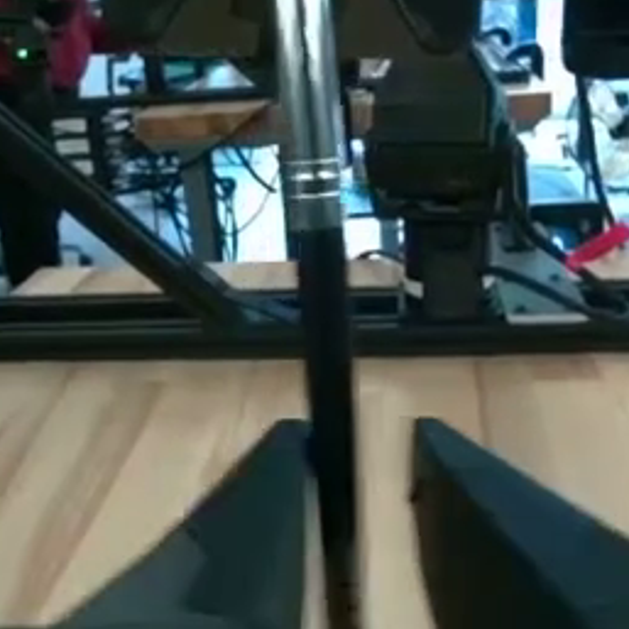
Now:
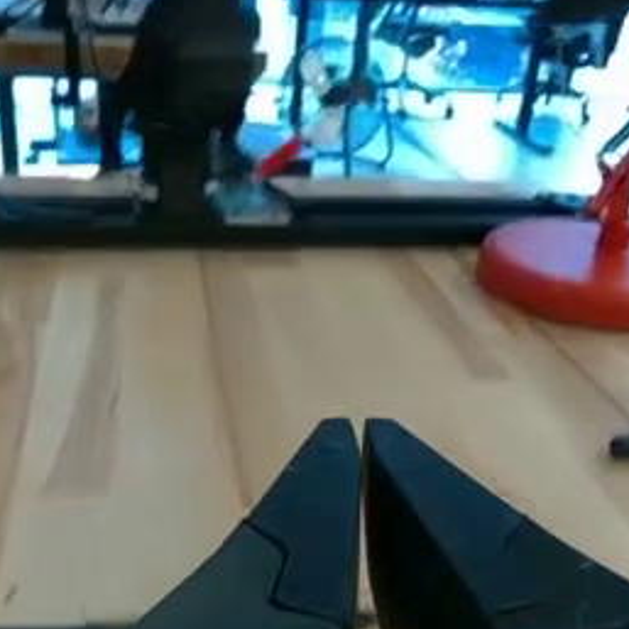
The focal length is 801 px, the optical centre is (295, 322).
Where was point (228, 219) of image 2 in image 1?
[511, 316]
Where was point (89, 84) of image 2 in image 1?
[359, 145]
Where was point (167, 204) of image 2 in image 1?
[436, 302]
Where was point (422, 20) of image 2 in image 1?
out of view
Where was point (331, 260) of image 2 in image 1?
out of view
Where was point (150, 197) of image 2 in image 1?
[416, 293]
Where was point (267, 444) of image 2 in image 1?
out of view
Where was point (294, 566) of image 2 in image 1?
on the gripper
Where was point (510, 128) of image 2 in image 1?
out of view
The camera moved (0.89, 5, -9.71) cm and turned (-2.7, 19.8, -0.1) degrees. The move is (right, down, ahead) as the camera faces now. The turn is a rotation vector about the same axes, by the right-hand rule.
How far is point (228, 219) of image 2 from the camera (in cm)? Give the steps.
Same point in image 1: (511, 316)
Lens distortion: small
Corrected for the turn = (511, 316) rotated by (2.7, -19.8, 0.1) degrees = (229, 279)
Shift in y = 279 - 219 = 60 px
Pixels from centre = 279 - 322 = -43 px
Depth = (focal length * move down - pixels from centre * move ahead) / shift = (801 * 5 - (-43) * (-9.71)) / 60 = (4005 - 417.53) / 60 = 3587.47 / 60 = 59.8 cm
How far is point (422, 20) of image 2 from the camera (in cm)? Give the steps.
Same point in image 1: out of view, so can't triangulate
Depth ~ 420.3 cm
